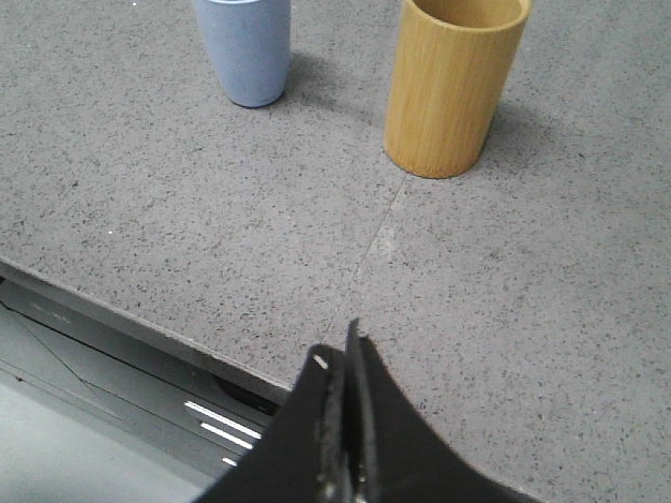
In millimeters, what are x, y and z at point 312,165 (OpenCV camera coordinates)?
(-19, -70, 427)

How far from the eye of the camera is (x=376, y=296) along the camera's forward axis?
1.176 ft

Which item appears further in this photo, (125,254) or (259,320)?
(125,254)

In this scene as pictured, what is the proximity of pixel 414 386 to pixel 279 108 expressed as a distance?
0.888ft

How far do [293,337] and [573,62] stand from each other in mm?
389

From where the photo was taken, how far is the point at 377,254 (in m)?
0.378

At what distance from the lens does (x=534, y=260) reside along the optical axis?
0.377m

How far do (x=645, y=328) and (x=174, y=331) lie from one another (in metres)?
0.305

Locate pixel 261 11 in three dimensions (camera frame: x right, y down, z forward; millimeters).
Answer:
(-54, -174, 380)

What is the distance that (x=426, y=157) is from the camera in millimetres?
402

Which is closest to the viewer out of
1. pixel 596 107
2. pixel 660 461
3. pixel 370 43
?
pixel 660 461

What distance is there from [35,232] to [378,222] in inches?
9.87

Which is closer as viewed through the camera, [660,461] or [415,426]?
[415,426]

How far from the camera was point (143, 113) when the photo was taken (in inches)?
18.12

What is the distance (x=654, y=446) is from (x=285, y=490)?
12.42 inches

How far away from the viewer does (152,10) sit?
1.812 feet

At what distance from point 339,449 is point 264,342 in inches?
10.06

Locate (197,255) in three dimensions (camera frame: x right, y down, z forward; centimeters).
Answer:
(-9.8, 0.3, 37.5)

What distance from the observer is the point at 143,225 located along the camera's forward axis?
39.0cm

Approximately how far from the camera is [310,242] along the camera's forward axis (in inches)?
15.09

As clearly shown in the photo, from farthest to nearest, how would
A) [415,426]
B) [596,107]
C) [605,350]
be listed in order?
[596,107] → [605,350] → [415,426]

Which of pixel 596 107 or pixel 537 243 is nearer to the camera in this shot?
pixel 537 243

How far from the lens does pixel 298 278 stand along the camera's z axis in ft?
1.201
